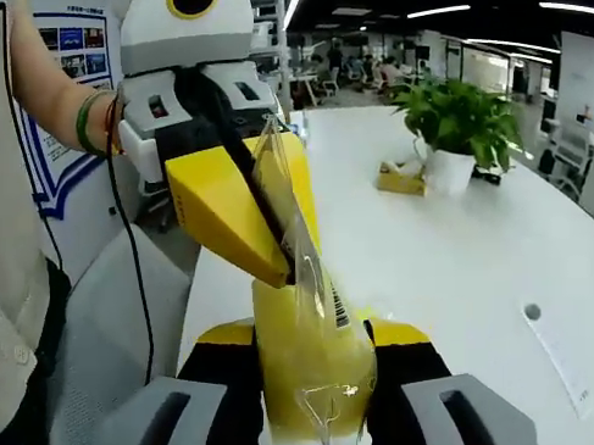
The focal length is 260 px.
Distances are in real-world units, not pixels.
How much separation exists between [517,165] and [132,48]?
1216 mm

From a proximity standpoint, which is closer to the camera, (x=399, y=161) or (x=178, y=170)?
(x=178, y=170)

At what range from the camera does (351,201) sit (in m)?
0.649

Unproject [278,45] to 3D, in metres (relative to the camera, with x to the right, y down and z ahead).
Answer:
(-0.179, -1.482, 1.797)

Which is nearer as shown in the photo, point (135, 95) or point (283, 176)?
point (283, 176)

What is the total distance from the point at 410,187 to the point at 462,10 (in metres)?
5.537

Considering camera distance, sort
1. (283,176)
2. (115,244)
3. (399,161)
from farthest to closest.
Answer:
1. (399,161)
2. (115,244)
3. (283,176)

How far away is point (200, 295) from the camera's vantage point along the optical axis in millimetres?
441

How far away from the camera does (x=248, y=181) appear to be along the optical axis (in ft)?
0.260

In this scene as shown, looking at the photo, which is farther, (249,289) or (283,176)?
(249,289)

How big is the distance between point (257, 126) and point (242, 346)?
0.273 ft

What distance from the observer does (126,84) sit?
0.324 feet

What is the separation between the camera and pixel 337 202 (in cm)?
65.1

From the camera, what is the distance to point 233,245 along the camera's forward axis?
71 millimetres

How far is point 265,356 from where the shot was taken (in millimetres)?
80

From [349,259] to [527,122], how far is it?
4.739m

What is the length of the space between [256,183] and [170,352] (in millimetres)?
420

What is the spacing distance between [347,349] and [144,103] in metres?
0.128

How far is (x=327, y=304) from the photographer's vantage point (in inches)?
2.77

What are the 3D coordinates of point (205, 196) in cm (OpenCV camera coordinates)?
(-2.6, -0.7, 7.0)

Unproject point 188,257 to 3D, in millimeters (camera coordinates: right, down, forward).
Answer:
(-773, 257, 1710)

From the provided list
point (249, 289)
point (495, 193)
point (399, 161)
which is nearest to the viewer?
point (249, 289)

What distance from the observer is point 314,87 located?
497.6 cm
